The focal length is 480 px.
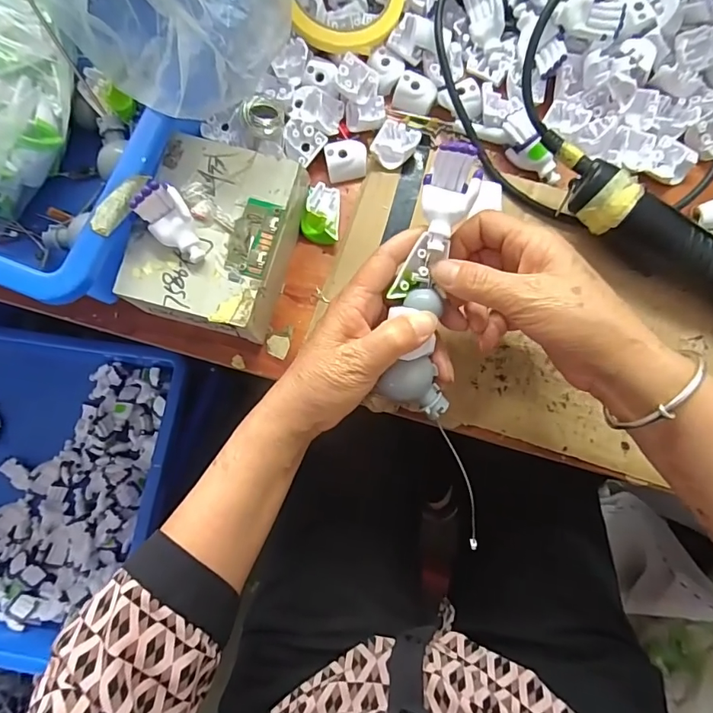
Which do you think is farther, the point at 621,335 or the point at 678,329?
the point at 678,329

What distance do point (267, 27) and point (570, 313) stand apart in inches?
8.91

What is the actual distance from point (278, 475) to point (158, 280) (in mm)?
148

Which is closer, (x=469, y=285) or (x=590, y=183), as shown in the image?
(x=469, y=285)

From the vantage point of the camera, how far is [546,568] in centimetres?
39.1

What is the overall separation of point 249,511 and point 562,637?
25.4 cm

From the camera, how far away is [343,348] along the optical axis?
0.919 ft

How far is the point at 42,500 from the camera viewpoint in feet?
2.016

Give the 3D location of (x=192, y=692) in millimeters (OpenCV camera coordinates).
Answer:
(-96, 197, 280)

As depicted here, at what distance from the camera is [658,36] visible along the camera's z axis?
1.160ft

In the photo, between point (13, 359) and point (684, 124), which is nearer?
point (684, 124)

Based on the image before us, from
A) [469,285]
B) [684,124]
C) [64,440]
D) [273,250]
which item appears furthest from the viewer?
[64,440]

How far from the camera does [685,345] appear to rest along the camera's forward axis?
0.340 meters

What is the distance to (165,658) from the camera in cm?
26.6

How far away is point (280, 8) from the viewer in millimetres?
264

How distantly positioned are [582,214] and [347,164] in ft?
0.565

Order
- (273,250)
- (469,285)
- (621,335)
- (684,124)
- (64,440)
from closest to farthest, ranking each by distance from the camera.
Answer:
(621,335) < (469,285) < (273,250) < (684,124) < (64,440)

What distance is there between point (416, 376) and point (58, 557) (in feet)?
1.828

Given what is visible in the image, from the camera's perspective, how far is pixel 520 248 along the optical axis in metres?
0.265

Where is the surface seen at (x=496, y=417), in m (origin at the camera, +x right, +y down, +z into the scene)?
(0.099, 0.043, 0.337)

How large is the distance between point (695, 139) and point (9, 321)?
92.9cm

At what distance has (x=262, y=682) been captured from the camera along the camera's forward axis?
390 mm

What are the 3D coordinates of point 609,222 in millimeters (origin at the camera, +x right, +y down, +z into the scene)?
(169, -90, 319)
